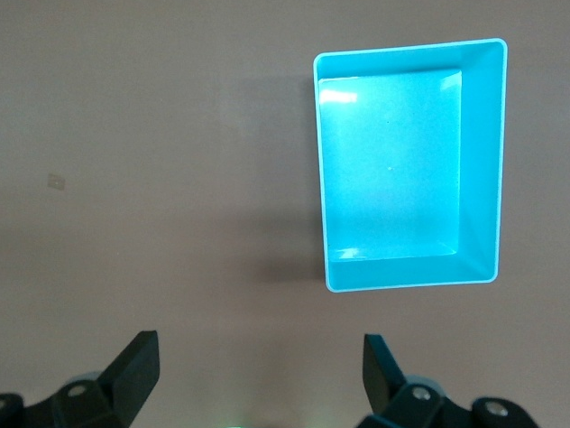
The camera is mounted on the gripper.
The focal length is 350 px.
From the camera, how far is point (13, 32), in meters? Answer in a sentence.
Point (13, 32) lies at roughly 0.540 m from the camera.
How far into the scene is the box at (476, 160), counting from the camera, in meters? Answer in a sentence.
The box at (476, 160) sits 0.510 m from the camera.
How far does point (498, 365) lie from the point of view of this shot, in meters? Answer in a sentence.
The camera is separated from point (498, 365) by 0.617 m.
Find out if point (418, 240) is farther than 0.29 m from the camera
yes
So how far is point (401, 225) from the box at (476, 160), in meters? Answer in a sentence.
The 3D distance between point (401, 225) and the box at (476, 160) comes to 0.148 m.
